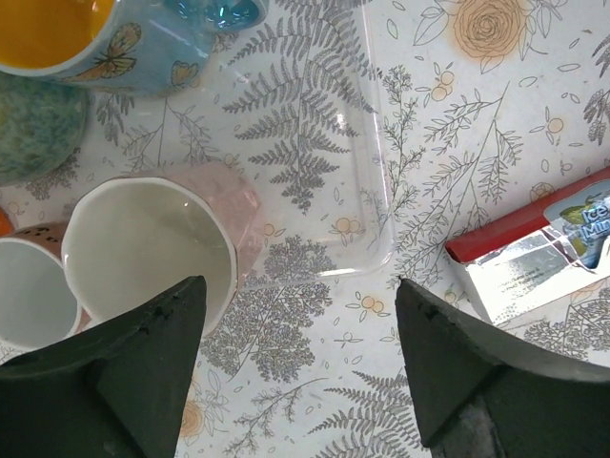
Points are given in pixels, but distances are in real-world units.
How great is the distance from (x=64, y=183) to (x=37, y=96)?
0.302 feet

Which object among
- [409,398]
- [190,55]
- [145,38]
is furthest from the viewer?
[409,398]

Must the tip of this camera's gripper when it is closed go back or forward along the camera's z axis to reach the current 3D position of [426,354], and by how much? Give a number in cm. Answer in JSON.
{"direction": "back", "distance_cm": 3.9}

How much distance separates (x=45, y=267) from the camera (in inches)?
9.56

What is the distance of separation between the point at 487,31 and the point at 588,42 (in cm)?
6.1

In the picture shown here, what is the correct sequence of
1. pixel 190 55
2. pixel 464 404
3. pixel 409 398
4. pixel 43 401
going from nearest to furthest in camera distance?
1. pixel 43 401
2. pixel 464 404
3. pixel 190 55
4. pixel 409 398

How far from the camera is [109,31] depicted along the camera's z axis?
0.522 feet

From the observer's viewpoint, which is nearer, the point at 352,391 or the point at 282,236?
the point at 282,236

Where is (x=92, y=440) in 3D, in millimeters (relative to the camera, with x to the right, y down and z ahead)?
(-37, 37, 71)

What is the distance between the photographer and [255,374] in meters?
0.325

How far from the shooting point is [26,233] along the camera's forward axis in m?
0.220

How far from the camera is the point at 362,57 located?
0.259 meters

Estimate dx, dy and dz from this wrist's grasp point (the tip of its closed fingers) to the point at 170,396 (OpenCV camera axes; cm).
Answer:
(-3.4, 2.5, -3.9)

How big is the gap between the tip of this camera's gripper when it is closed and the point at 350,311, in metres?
0.165

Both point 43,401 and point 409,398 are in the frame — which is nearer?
point 43,401

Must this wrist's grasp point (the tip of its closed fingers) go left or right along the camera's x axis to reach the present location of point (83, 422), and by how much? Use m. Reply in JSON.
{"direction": "left", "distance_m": 0.035}

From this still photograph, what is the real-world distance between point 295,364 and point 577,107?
0.865 feet

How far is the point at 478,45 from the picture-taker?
25.4 centimetres

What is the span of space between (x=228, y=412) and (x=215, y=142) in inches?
8.56

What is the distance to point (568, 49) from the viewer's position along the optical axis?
0.822 ft

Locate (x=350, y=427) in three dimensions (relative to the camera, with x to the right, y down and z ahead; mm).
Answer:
(37, 161, 329)

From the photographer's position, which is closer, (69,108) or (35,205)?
(69,108)

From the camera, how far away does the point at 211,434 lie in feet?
1.124

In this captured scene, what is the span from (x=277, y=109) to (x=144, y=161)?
0.336 feet

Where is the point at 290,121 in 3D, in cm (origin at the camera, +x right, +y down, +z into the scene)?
(-1.0, -7.2, 27.5)

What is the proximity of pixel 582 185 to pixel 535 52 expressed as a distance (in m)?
0.088

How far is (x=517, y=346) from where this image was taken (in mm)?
84
